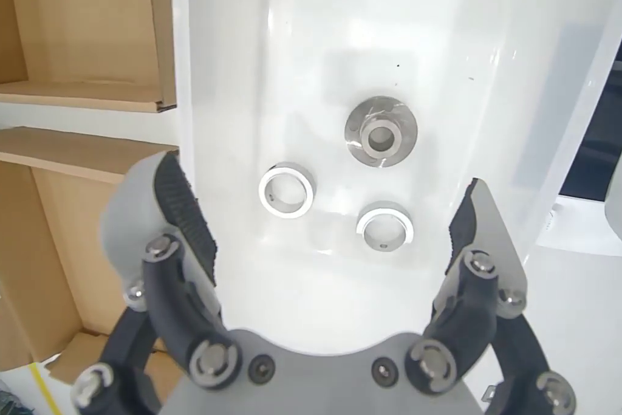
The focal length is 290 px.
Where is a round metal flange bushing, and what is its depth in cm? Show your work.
Location: (382, 130)
Endpoints: (355, 157), (406, 106)
Size in pixels = √((406 - 355)² + (157 - 106)²) = 72 px
True size ≈ 5.4 cm
Distance = focal length · true size / size in pixels = 290 · 5.4 / 72 = 21.8 cm
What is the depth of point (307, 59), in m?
0.22
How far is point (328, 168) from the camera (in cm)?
25.1
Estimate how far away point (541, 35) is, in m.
0.19
